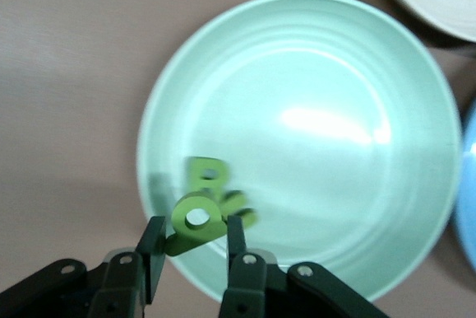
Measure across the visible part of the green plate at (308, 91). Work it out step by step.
True span: about 19.3 cm
Opposite edges: (162, 72), (456, 187)
Span in pixels = sqrt((456 - 162)^2 + (187 - 72)^2) = 316 px
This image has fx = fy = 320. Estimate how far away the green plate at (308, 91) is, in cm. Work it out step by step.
Distance = focal length * true span / span in pixels = 320 * 19.3 / 316 = 19.5 cm
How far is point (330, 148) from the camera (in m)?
0.214
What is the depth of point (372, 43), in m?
0.199
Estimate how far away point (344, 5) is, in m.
0.187
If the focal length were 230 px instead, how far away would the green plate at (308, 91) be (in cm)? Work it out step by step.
Distance = focal length * true span / span in pixels = 230 * 19.3 / 316 = 14.0 cm
